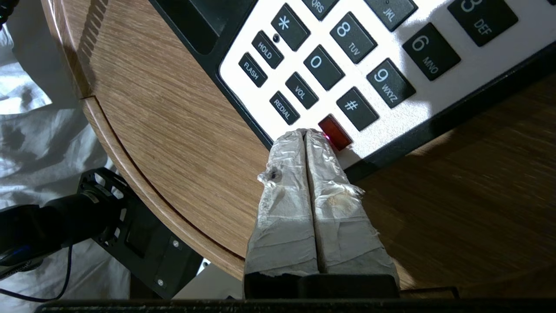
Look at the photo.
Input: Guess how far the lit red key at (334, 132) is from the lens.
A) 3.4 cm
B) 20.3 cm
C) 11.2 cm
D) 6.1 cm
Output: C) 11.2 cm
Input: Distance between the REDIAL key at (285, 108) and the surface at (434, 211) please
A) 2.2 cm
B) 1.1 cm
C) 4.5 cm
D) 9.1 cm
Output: D) 9.1 cm
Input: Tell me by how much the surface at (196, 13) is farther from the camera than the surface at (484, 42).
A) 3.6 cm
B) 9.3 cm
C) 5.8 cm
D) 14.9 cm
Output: C) 5.8 cm
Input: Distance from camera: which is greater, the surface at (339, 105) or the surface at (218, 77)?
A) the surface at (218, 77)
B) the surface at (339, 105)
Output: A) the surface at (218, 77)
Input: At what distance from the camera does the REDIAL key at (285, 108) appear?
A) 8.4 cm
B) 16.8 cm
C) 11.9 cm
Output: C) 11.9 cm
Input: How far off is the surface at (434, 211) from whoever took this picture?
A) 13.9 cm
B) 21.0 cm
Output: A) 13.9 cm
